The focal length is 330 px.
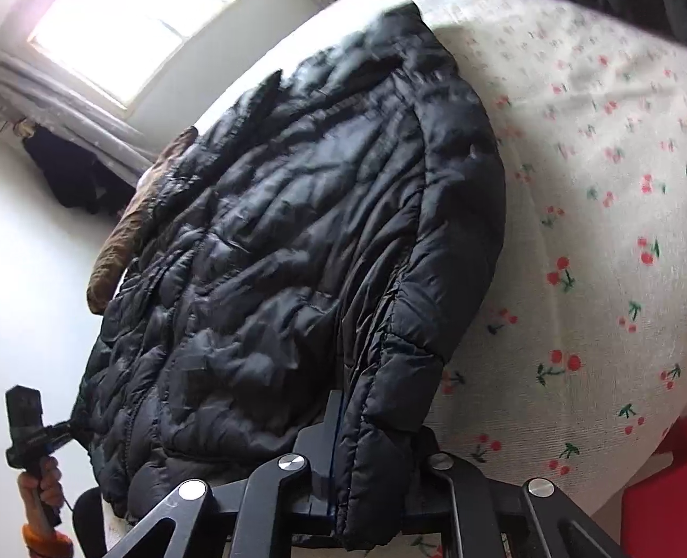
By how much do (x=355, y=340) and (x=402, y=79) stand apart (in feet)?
0.726

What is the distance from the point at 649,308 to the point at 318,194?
7.78 inches

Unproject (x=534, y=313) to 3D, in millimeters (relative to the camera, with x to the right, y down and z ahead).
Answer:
(78, 13, 117)

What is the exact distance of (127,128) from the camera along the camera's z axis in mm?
1813

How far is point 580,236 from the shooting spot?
0.391 ft

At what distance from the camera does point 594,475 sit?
7.3cm

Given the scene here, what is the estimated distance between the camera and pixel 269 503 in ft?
0.188

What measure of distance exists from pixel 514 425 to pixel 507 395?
12 millimetres

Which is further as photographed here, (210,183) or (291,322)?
(210,183)

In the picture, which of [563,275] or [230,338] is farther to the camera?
[230,338]

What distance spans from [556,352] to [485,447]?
0.150 feet

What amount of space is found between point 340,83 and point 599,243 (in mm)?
267

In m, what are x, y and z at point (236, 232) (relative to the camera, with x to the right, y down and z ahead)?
(-0.080, -0.036, 0.237)

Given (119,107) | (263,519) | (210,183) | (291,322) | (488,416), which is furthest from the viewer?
(119,107)

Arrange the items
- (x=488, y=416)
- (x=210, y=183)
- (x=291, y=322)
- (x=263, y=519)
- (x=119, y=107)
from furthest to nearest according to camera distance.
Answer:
1. (x=119, y=107)
2. (x=210, y=183)
3. (x=291, y=322)
4. (x=488, y=416)
5. (x=263, y=519)

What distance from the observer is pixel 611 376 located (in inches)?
3.43

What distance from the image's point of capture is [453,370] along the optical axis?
12.7cm

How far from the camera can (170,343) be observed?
0.832ft

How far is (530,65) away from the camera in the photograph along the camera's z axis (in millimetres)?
195

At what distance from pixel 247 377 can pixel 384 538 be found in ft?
0.389

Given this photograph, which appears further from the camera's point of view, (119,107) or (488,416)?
(119,107)

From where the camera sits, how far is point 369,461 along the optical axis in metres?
0.070

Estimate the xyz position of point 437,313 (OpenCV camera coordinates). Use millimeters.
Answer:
(28, 10, 94)
